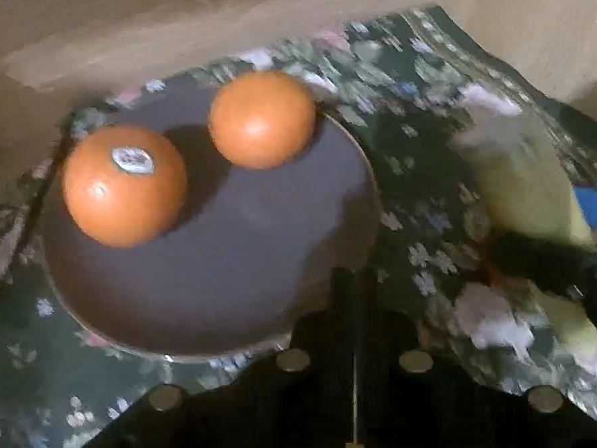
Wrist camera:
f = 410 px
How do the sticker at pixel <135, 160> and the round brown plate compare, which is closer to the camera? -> The sticker is closer to the camera.
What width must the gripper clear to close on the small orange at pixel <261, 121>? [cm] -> It measures about 6.2 centimeters.
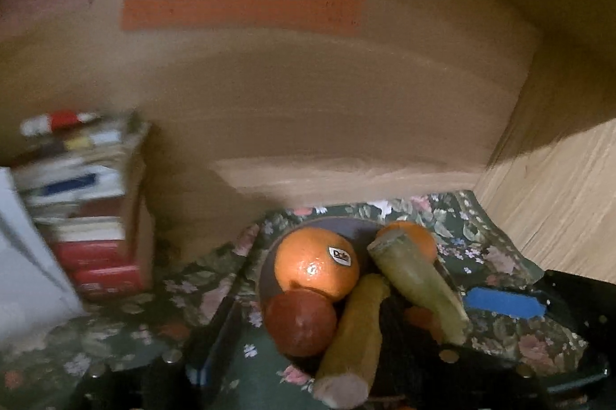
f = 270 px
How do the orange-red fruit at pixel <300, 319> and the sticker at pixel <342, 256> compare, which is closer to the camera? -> The orange-red fruit is closer to the camera.
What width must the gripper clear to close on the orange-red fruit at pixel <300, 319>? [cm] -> It measures about 4.4 centimeters.
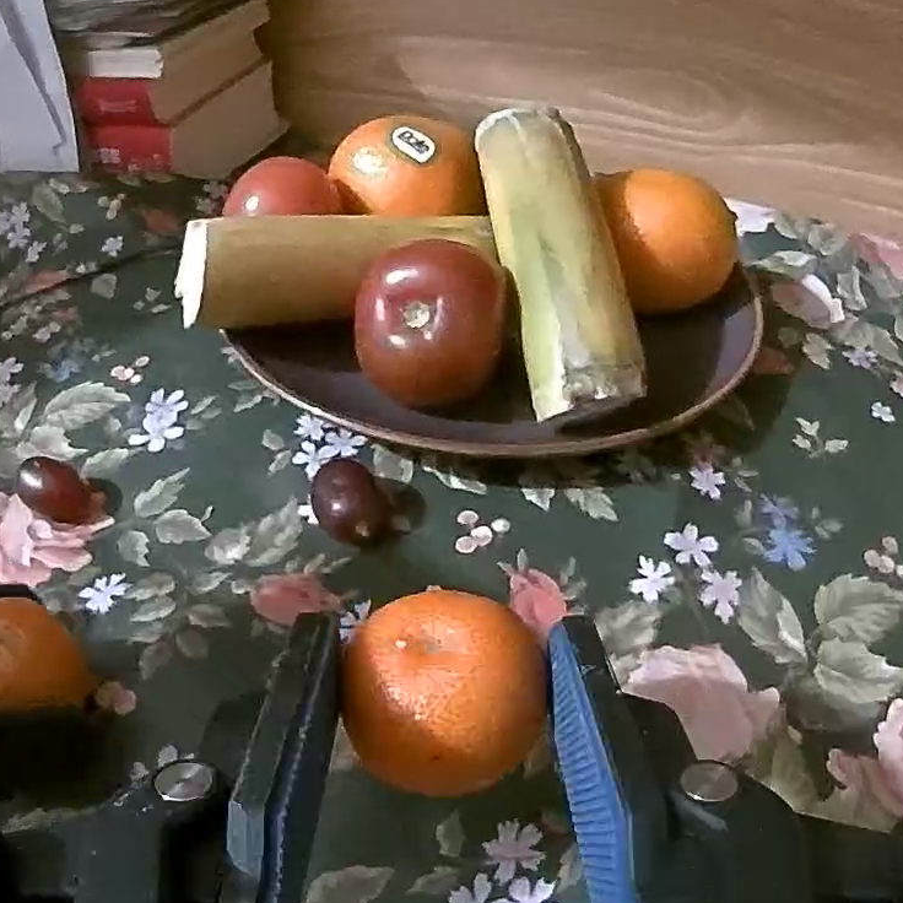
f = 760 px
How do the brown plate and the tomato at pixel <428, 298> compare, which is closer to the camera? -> The tomato is closer to the camera.
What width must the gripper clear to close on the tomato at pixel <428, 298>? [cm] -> It measures about 4.2 centimeters.
